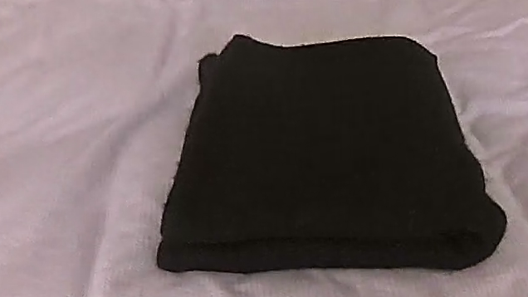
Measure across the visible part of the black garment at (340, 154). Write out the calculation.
Actual span ≈ 20.2 cm
Endpoints: (182, 153), (473, 156)
Span in pixels = sqrt((473 - 182)^2 + (156 - 153)^2) = 291 px
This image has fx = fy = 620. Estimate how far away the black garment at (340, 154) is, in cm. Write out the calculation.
Depth = focal length * actual span / span in pixels = 620 * 20.2 / 291 = 43.0 cm
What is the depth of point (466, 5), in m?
0.694
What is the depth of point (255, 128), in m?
0.448
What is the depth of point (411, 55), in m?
0.480
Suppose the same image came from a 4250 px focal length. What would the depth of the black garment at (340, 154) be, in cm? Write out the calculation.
Depth = focal length * actual span / span in pixels = 4250 * 20.2 / 291 = 295.0 cm
